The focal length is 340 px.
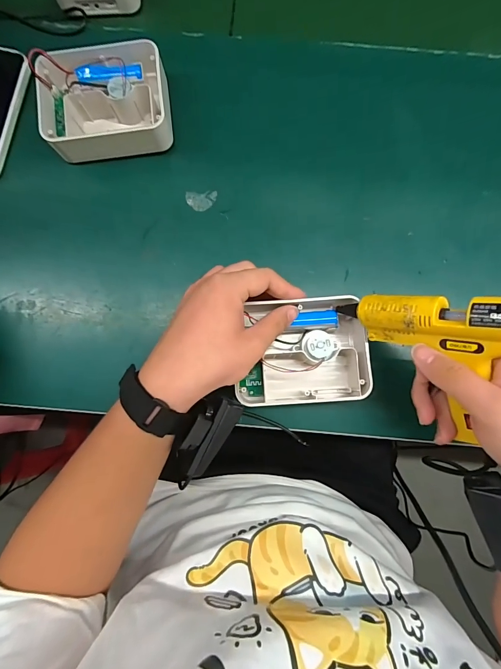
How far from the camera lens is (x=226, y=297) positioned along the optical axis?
268mm

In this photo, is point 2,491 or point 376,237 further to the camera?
point 2,491

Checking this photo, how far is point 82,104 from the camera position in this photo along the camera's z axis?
353 mm

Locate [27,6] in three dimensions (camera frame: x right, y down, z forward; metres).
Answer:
(-0.293, -0.431, 0.442)

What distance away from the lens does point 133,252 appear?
0.368 metres

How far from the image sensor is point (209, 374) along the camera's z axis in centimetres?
26.0

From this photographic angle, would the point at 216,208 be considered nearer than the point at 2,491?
Yes

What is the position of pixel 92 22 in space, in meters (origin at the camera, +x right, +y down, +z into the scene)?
(-0.185, -0.365, 0.395)

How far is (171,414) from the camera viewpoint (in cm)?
25.5

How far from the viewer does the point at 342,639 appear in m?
0.247

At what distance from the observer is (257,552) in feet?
1.108

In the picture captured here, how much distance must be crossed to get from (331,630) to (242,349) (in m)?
0.220

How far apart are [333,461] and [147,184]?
1.641 ft

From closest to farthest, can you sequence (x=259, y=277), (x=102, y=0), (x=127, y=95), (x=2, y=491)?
(x=259, y=277), (x=127, y=95), (x=102, y=0), (x=2, y=491)

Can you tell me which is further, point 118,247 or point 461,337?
point 118,247

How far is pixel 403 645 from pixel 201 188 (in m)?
0.449

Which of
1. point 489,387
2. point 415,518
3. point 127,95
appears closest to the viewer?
point 489,387

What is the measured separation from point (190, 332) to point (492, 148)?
15.62 inches

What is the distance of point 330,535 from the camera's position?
0.360 m

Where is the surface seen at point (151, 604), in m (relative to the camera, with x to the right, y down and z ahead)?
(-0.084, 0.227, 0.284)

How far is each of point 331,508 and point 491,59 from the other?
21.69 inches

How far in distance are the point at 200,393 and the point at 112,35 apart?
1.445 ft

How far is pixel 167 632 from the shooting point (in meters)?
0.252
